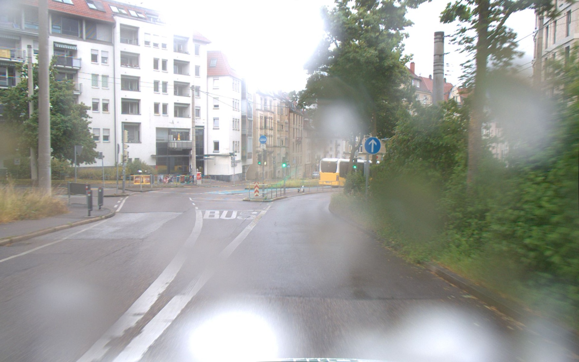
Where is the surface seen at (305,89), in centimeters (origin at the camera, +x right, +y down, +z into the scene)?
(46, -337, 1940)

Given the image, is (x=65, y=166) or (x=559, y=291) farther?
(x=65, y=166)

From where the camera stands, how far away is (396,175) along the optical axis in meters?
13.6

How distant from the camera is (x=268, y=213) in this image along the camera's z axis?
2133 cm

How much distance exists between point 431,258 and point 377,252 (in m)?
1.75

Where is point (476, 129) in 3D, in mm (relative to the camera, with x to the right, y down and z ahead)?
(3432, -862, 9142)

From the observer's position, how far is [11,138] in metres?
41.6

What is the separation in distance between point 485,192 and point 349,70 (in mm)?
9284

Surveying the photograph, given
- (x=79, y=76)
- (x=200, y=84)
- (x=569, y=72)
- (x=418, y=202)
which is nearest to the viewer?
(x=569, y=72)

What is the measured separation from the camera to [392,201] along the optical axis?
1380 centimetres

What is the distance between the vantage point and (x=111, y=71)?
59767mm

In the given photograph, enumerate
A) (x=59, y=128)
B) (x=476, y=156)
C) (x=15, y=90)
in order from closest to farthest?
(x=476, y=156), (x=59, y=128), (x=15, y=90)

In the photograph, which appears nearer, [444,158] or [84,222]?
[444,158]

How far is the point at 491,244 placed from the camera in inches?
325

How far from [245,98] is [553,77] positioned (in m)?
71.4

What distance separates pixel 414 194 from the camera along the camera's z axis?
11.8 metres

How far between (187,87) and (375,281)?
210 feet

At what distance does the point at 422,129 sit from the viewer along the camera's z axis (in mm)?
10846

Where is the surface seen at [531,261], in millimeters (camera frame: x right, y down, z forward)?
(3178, 1071, 6518)

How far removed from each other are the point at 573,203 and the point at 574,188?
0.18 meters

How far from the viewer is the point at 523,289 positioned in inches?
234

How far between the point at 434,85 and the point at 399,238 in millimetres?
9728

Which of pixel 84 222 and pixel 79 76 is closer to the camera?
pixel 84 222
